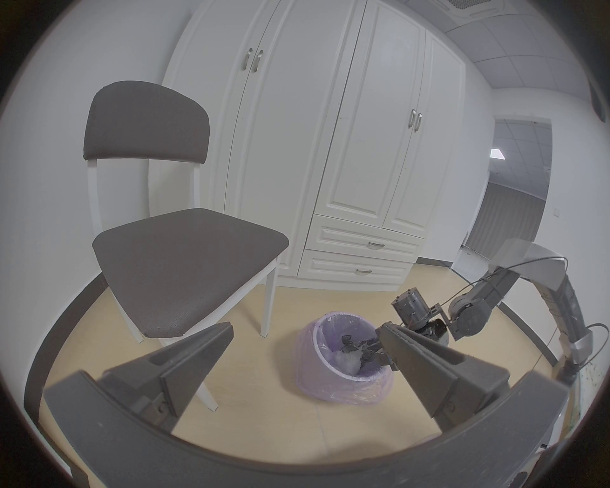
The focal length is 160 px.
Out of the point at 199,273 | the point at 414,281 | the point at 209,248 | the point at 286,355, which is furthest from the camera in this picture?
the point at 414,281

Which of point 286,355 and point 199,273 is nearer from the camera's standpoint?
point 199,273

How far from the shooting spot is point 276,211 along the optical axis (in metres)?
0.726

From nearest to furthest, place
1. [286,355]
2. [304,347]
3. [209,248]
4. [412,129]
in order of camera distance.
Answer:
[209,248]
[304,347]
[286,355]
[412,129]

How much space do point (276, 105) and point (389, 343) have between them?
77.5 cm

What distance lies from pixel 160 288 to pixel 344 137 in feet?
2.562

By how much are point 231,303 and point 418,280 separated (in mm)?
1691

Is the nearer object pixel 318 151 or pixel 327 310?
pixel 318 151

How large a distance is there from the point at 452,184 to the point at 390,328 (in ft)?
7.374

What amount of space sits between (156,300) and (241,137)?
25.50 inches

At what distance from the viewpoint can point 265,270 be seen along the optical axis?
0.388 meters

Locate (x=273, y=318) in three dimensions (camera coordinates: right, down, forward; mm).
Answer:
(-142, 330, 703)

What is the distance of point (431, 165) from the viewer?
73.1 cm

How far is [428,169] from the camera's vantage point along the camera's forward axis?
2.425 feet

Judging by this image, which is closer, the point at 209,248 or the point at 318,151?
the point at 209,248

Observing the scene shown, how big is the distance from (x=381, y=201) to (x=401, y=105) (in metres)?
0.505

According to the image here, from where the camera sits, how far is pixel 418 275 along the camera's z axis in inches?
59.14

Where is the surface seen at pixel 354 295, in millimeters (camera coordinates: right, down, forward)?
(316, 318, 998)

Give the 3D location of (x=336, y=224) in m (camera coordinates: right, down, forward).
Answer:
(0.156, -0.102, 0.799)

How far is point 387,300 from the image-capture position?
39.72 inches

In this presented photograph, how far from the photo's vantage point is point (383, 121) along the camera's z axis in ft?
1.990

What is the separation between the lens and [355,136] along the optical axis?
2.054 feet

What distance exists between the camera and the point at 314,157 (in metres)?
0.646
